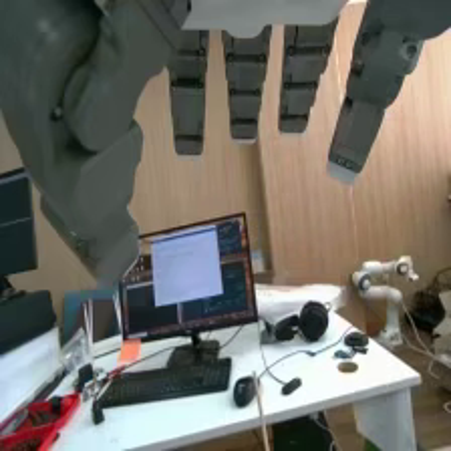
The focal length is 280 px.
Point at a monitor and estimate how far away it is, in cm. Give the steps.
Position in the image: (194, 278)
Edge pixels: (119, 297), (253, 282)
Size in the image = √((253 - 119)² + (297 - 282)²) = 135 px
Real size ≈ 54.2 cm
Depth = focal length · real size / size in the image = 280 · 54.2 / 135 = 112.4 cm
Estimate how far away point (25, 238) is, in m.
1.123
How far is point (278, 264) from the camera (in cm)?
264.4
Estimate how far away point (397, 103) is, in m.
2.804
